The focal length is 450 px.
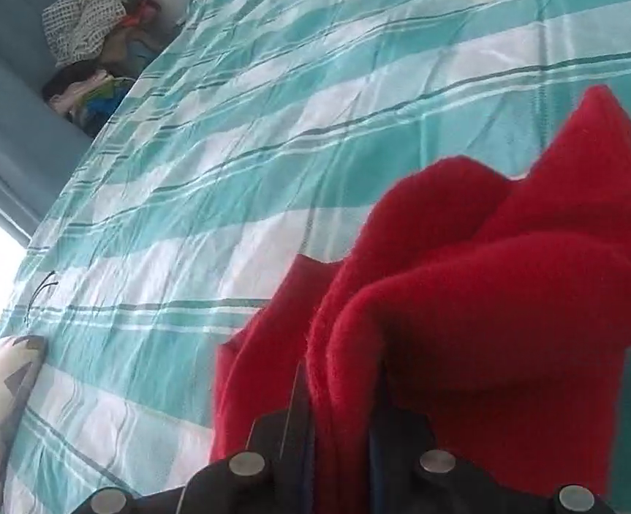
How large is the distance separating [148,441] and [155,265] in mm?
200

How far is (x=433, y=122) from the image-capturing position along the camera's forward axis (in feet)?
1.00

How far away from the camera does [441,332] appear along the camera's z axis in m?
0.11

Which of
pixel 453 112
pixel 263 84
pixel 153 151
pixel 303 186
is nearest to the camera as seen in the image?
pixel 453 112

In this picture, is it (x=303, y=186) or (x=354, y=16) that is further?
(x=354, y=16)

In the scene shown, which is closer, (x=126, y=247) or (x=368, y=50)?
(x=368, y=50)

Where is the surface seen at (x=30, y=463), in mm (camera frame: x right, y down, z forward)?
(-383, 271, 465)

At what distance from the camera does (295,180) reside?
37.6 cm

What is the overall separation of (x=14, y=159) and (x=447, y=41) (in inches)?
71.55

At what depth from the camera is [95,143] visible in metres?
1.13

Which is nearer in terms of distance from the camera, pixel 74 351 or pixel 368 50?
pixel 368 50

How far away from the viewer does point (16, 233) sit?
169.9cm

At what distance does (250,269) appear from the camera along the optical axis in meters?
0.35

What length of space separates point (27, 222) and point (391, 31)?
1.84 metres

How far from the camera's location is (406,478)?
6.8 cm

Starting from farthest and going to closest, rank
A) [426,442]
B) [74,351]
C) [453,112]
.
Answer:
[74,351] > [453,112] > [426,442]

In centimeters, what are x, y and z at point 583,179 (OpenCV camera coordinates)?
(8.8, -2.6, 12.8)

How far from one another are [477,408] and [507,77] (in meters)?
0.25

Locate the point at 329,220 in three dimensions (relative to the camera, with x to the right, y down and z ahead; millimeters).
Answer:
(10, -26, 321)

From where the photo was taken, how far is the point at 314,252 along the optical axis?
314mm

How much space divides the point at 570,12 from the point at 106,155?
988mm

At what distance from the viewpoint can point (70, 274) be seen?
701 millimetres

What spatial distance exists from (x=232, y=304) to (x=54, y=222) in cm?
83.8
